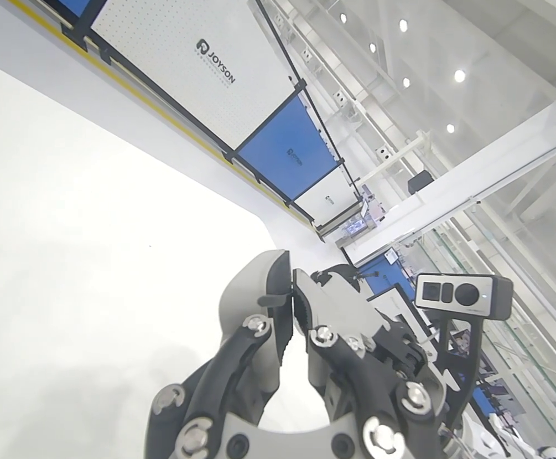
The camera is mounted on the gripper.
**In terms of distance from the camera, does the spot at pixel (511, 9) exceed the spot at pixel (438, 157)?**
no

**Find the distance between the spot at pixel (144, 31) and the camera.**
1.33 m

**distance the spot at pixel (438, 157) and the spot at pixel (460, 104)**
0.72 m

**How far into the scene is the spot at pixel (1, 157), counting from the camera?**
0.24 m

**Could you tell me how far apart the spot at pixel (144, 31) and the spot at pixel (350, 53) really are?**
4.46 m

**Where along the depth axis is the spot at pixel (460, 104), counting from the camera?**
3.42 m

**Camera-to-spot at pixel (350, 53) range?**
4.73 m

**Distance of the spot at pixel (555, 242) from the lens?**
3.18 m

